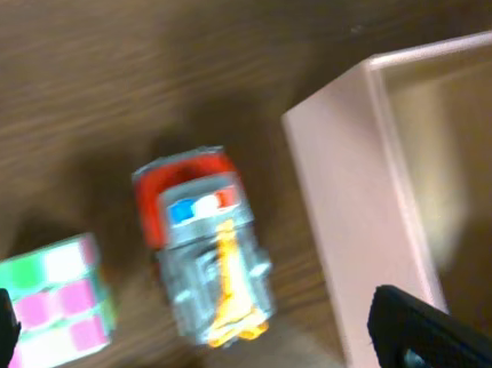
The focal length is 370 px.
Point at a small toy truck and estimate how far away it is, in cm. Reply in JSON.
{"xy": [214, 266], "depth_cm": 17.8}
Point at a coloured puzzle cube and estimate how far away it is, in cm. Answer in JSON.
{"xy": [49, 278], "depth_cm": 18.4}
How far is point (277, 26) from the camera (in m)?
0.275
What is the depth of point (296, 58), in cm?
27.5
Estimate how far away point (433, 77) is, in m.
0.281
